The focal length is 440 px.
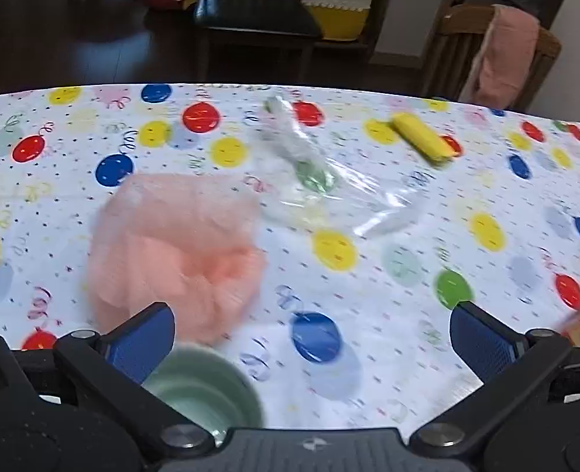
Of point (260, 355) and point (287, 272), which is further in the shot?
point (287, 272)

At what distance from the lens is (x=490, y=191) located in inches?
18.75

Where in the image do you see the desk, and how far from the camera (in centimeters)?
(24, 221), 33.8 centimeters

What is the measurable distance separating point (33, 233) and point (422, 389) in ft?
1.128

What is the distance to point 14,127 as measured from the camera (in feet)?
1.329

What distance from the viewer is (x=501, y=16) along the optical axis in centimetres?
91.4

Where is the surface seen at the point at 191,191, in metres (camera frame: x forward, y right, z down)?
(0.262, -0.060, -0.026)

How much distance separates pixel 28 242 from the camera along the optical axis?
0.327 m

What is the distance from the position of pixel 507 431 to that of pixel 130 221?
241 millimetres

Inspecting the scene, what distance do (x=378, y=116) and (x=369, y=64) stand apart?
1716mm

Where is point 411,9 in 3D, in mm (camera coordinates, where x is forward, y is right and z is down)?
(1895, 595, -1112)

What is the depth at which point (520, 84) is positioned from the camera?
3.376 ft

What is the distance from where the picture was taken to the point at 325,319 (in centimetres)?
33.8

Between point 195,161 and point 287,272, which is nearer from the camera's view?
point 287,272

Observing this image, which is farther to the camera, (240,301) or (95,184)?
(95,184)

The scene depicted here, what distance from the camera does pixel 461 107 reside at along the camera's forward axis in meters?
0.584

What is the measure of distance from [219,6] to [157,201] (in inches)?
53.13

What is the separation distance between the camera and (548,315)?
0.374 metres
